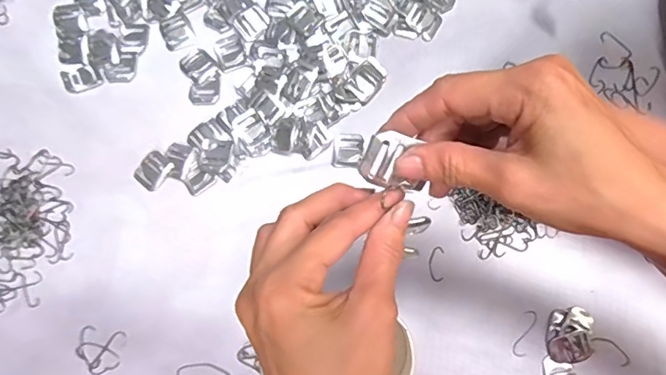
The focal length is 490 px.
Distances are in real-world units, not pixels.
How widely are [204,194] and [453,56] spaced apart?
0.29m

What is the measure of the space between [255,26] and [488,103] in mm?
396

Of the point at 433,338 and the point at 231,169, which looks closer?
the point at 433,338

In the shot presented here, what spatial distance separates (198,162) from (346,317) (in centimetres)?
34.3

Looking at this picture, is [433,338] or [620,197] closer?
[620,197]

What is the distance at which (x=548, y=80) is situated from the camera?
0.18 m

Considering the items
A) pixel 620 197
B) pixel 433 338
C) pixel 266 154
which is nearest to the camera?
pixel 620 197

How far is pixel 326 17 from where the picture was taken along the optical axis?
0.53 metres

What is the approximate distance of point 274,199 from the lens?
50.1 cm

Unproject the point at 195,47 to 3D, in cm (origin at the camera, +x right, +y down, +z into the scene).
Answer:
(-13.7, -14.4, 54.9)

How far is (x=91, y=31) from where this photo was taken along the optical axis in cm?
57.3

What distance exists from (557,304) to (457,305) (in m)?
0.10

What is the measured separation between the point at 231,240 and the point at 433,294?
20.2 cm

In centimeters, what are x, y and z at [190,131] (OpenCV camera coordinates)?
(-13.7, -5.5, 52.8)

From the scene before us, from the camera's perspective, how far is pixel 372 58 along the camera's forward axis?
1.684 ft

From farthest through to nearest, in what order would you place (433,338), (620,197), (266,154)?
(266,154) → (433,338) → (620,197)

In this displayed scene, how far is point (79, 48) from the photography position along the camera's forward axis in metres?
0.57

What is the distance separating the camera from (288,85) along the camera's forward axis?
512 millimetres

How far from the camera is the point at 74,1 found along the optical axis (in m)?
0.58

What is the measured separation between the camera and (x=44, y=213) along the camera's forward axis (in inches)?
20.94

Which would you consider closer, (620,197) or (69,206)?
(620,197)

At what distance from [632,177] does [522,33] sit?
0.37 meters

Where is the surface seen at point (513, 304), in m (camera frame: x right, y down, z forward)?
(0.172, 0.112, 0.444)
